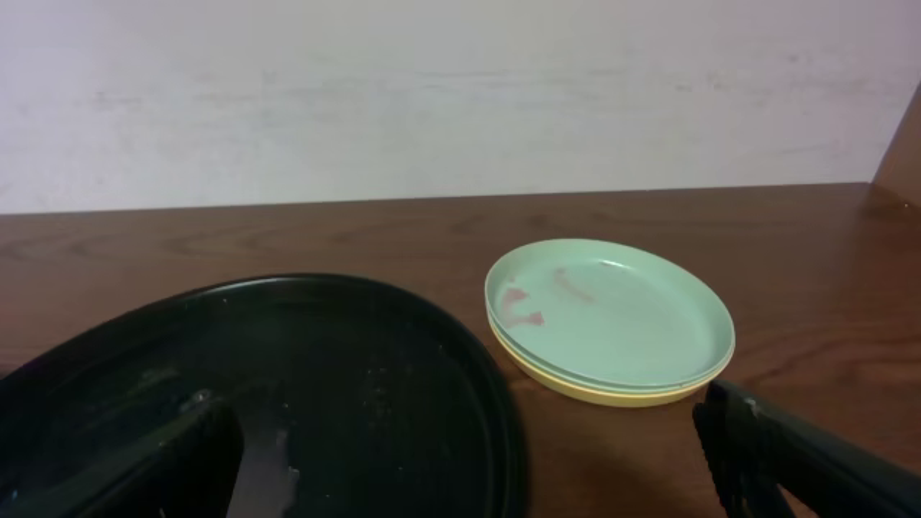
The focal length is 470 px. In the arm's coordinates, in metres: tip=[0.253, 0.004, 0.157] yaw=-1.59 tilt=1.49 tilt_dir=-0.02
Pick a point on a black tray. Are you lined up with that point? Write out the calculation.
Black tray: at (356, 380)
Going straight down, the gripper lands: below the picture
Offset right in the picture: about -0.079 m
Offset up in the picture: about 0.184 m
Picture right, in the arm's axes = (cos(yaw), sin(yaw)) = (cos(-1.59), sin(-1.59)) = (-0.019, -1.000)
Picture up, in the arm's axes = (-sin(yaw), cos(yaw)) = (1.000, -0.019)
Move = offset right * picture right + offset up * picture up = -0.079 * (-0.019, -1.000) + 0.184 * (1.000, -0.019) = (0.186, 0.076) m
Target = tip + move = (0.253, 0.004) + (0.186, 0.076) = (0.439, 0.080) m
Distance to move = sqrt(0.186^2 + 0.076^2) = 0.201 m
Lined up (within 0.02 m)? 0.201 >= 0.02, so no
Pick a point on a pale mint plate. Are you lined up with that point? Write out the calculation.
Pale mint plate: at (612, 321)
Going straight down, the gripper lands: below the picture
Offset right in the picture: about 0.118 m
Offset up in the picture: about 0.238 m
Picture right, in the arm's axes = (cos(yaw), sin(yaw)) = (cos(-1.59), sin(-1.59)) = (-0.019, -1.000)
Picture up, in the arm's axes = (-sin(yaw), cos(yaw)) = (1.000, -0.019)
Move = offset right * picture right + offset up * picture up = 0.118 * (-0.019, -1.000) + 0.238 * (1.000, -0.019) = (0.236, -0.123) m
Target = tip + move = (0.253, 0.004) + (0.236, -0.123) = (0.489, -0.119) m
Distance to move = sqrt(0.236^2 + (-0.123)^2) = 0.266 m
Lined up (within 0.02 m)? 0.266 >= 0.02, so no
